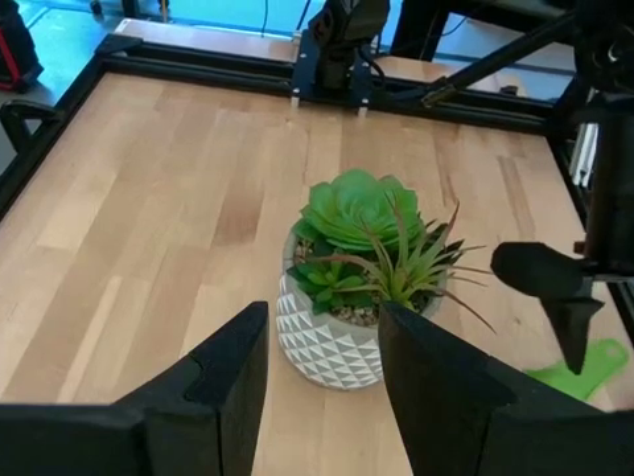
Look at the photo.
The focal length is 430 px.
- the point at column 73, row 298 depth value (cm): 41.5
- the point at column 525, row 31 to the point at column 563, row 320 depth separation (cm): 57.1
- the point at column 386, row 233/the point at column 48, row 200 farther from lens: point at column 48, row 200
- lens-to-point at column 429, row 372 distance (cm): 7.8
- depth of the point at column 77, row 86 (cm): 60.5
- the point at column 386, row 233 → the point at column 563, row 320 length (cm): 16.9
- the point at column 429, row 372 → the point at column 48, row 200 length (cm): 53.7
